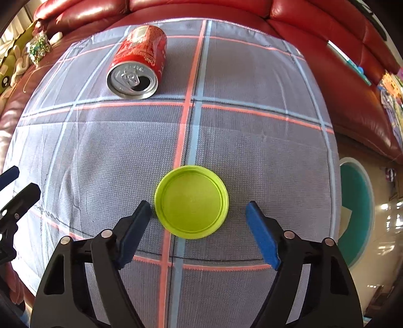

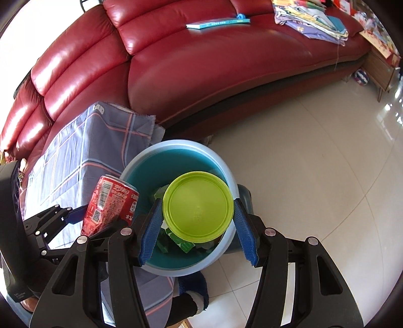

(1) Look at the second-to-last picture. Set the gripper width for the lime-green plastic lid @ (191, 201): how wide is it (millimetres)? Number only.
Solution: 58
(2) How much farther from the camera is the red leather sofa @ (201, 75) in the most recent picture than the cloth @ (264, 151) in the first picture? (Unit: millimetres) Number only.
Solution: 268
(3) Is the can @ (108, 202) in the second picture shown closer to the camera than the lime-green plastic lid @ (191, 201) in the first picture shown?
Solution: No
